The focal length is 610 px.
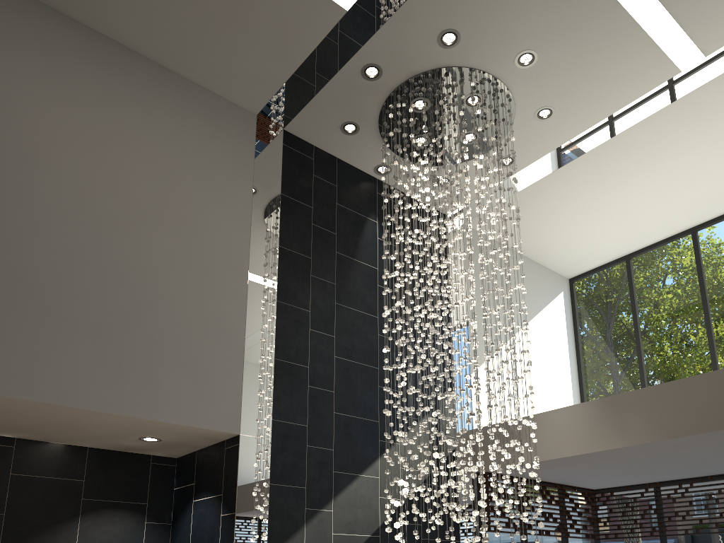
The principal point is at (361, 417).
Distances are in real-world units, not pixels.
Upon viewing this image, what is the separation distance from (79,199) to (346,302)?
2.52 metres

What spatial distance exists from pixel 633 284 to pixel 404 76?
4486mm

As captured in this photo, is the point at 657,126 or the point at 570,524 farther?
the point at 570,524

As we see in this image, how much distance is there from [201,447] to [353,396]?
1.50 meters

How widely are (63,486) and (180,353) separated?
5.45 ft

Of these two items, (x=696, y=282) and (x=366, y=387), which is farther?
(x=696, y=282)

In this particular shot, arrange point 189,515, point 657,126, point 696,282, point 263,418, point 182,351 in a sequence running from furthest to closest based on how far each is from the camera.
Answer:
1. point 696,282
2. point 657,126
3. point 189,515
4. point 263,418
5. point 182,351

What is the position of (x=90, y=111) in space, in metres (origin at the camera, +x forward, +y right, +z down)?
(4.76, -2.12, -2.40)

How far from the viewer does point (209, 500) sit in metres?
5.26

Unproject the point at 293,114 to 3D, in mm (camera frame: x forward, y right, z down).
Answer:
(5826, -659, -2896)

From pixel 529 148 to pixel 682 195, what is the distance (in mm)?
2140

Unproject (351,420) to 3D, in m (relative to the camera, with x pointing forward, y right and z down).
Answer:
(5.81, -0.10, 0.02)

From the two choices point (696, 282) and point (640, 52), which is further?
point (696, 282)

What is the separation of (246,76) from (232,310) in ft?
6.88

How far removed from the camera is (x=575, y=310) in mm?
8837

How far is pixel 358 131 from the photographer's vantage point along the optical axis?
6.05 metres

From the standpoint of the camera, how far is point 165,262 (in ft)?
16.1

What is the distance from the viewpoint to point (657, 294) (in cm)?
793

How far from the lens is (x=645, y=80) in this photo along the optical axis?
543 cm

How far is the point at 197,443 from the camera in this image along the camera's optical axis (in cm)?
536

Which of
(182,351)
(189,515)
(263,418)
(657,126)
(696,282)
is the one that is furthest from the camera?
(696,282)

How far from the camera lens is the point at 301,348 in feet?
18.4

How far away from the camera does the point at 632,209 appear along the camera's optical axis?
7.32m
